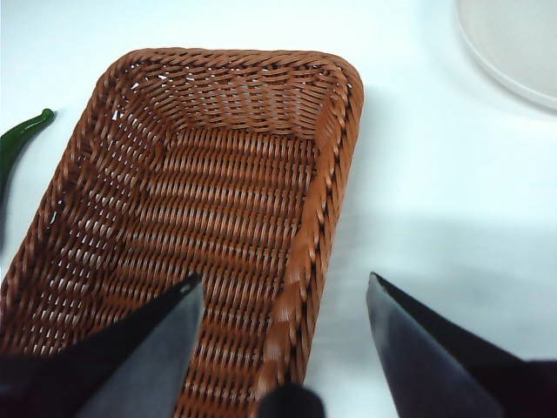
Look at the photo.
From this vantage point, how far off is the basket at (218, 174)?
Somewhere near 30.6 cm.

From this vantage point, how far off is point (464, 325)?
Somewhere near 23.9 cm.

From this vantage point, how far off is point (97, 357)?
Somewhere near 6.7 cm.

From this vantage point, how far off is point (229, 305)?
Somewhere near 26.3 cm.

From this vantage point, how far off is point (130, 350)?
Somewhere near 7.1 cm.

